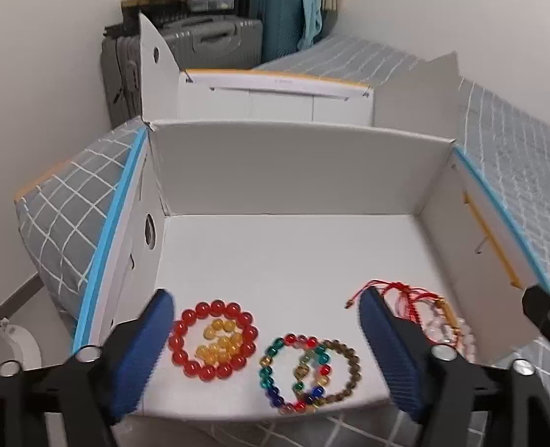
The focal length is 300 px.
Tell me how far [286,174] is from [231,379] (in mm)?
201

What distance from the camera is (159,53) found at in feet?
0.953

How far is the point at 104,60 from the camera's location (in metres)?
0.644

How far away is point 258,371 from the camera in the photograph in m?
0.227

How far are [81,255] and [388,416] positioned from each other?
0.342 m

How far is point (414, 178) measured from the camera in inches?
12.87

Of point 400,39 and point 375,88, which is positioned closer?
point 375,88

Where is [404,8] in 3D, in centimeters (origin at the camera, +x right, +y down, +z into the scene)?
(53.7, -87.2, 92.5)

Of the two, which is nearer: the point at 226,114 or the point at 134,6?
the point at 226,114

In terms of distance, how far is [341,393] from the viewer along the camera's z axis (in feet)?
0.717

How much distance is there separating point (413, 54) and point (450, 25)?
222 mm

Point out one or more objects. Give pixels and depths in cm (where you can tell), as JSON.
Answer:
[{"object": "box", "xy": [296, 170], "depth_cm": 30.4}, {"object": "red bead bracelet", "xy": [214, 346]}]

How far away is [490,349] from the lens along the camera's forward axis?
230 millimetres

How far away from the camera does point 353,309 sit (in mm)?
275

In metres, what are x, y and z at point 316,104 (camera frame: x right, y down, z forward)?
(0.071, -0.201, 0.483)

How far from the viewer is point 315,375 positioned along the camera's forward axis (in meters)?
0.228

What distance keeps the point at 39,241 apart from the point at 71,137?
0.542 meters

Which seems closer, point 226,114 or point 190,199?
point 190,199
